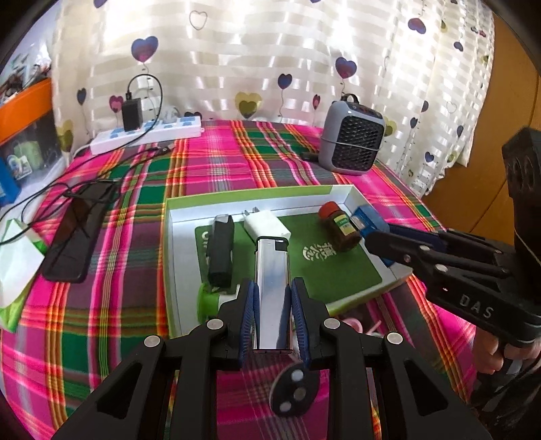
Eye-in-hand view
Is it more than 100 millimeters from the camera to pixel column 125, row 121? Write 1 for yes and 0 for no. -> 1
Is a white power strip visible? Write 1 for yes and 0 for no. -> 1
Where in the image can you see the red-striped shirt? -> I'd need a view that shows the red-striped shirt, and this one doesn't.
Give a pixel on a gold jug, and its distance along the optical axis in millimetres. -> I can't find the gold jug in this picture.
